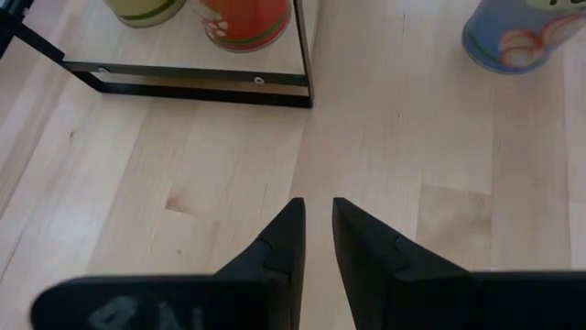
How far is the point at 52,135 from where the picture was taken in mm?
266

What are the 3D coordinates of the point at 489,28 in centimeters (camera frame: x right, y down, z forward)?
(14.2, -9.8, 21.3)

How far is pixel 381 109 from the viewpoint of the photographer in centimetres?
23.5

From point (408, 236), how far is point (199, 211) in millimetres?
155

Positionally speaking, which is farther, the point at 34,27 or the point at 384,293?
the point at 34,27

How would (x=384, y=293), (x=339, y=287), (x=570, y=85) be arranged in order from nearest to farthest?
1. (x=384, y=293)
2. (x=339, y=287)
3. (x=570, y=85)

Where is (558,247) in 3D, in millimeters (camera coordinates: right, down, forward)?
(172, 54, 190)

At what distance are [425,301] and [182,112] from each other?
24.9 centimetres

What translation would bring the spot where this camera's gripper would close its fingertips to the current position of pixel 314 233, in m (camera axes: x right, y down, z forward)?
(0.004, 0.031, 0.103)

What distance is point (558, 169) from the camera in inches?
8.07

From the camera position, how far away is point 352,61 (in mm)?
251

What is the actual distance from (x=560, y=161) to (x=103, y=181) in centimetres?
34.9

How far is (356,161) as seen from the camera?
224 millimetres

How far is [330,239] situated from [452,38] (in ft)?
0.638

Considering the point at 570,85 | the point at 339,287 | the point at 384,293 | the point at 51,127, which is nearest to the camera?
the point at 384,293

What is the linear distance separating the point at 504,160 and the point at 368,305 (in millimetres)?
197

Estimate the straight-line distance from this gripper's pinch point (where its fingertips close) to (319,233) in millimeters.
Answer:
107

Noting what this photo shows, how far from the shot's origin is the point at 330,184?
8.71 inches

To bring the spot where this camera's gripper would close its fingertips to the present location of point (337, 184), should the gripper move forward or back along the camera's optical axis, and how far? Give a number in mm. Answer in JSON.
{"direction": "forward", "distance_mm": 111}

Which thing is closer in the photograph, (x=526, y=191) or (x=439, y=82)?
(x=526, y=191)

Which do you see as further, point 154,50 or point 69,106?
point 69,106

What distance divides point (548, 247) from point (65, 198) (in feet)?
1.187

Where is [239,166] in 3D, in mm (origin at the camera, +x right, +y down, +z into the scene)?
(-43, 2, 235)

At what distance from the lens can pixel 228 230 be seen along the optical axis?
220mm

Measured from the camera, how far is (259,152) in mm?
236

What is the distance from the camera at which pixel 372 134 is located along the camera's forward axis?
22.9 cm

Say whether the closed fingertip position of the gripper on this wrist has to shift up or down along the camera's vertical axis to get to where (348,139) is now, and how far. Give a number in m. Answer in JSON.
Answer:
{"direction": "up", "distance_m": 0.038}
